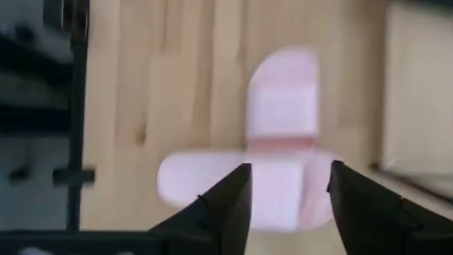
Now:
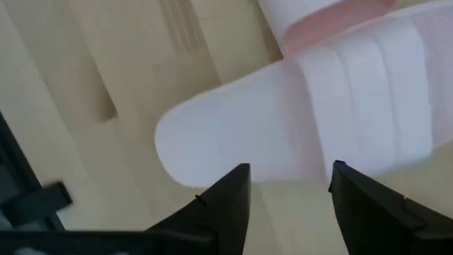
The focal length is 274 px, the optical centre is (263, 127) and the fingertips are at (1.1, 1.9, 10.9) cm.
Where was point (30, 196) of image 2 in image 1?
[72, 169]
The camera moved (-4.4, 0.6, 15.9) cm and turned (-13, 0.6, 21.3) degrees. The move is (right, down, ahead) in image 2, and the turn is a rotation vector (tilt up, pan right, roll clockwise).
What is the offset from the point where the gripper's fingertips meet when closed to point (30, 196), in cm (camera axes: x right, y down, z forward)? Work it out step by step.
In image 1: (72, 169)
Lens distortion: small
Corrected for the turn = (72, 169) rotated by (13, -0.6, -21.3) degrees = (91, 173)
Shift in x = 91 − 30 = 61 px
Pixels from centre = 91 − 263 = -172 px
Depth = (focal length × move right − pixels from centre × move ahead) ÷ shift = (274 × (-4.4) − (-172) × 15.9) ÷ 61 = (-1205.6 − (-2734.8)) ÷ 61 = 1529.2 ÷ 61 = 25.1 cm
Right of the camera ≈ -21.6 cm
Down from the camera ≈ 6.4 cm
Offset = (right, down, depth) − fingertips = (-21.6, 6.4, 25.1) − (1.1, 1.9, 10.9) = (-22.7, 4.5, 14.2) cm
Is that point where the fingertips would close? no
